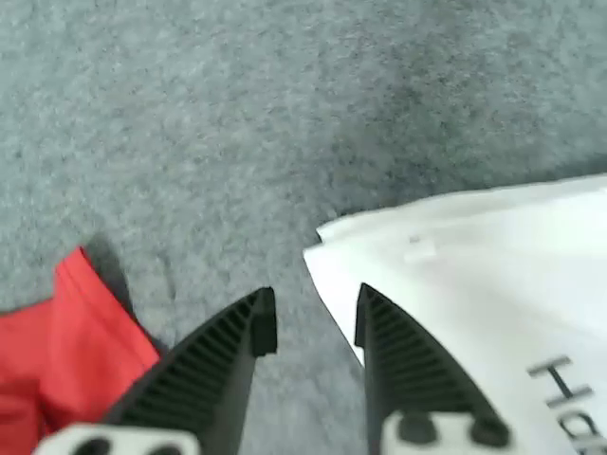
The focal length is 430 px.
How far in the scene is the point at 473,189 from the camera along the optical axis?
21.3cm

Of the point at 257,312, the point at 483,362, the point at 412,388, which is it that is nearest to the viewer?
the point at 412,388

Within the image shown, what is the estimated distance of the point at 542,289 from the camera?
205mm

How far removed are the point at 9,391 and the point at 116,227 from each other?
0.099m

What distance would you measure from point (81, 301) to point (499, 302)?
0.209 metres

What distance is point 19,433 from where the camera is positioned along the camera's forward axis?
20.4 cm

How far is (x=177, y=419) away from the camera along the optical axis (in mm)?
81

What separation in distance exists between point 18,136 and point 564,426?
33.1 centimetres

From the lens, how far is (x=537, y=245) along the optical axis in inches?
8.12

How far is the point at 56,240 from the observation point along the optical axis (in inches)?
9.71

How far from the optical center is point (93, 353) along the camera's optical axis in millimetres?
219

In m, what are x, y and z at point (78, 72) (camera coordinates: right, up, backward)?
(-0.132, 0.092, -0.254)

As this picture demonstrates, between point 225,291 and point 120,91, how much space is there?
0.131 meters

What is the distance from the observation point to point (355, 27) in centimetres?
22.9

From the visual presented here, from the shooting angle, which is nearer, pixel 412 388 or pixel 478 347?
pixel 412 388

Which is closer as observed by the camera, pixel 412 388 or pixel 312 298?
pixel 412 388

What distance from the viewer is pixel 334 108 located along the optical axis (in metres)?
0.227

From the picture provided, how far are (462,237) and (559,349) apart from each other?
0.221 ft

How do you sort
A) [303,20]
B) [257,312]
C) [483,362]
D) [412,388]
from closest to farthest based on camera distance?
1. [412,388]
2. [257,312]
3. [483,362]
4. [303,20]

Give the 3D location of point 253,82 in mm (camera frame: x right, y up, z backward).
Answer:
(-27, 80, -235)

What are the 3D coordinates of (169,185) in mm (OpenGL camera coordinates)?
(-74, 24, -238)

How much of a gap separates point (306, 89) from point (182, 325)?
14.3 cm

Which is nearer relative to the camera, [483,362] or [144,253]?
[483,362]
